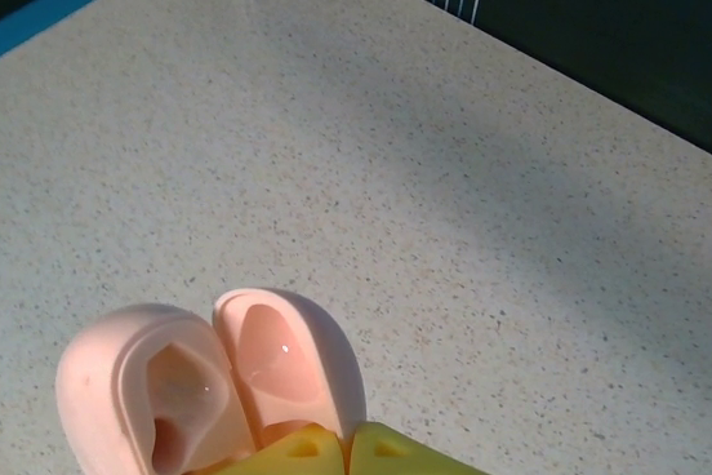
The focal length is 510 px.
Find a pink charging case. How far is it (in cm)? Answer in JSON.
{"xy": [168, 396], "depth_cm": 8.3}
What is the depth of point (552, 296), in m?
0.402
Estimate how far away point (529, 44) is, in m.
0.523
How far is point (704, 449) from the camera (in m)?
0.344
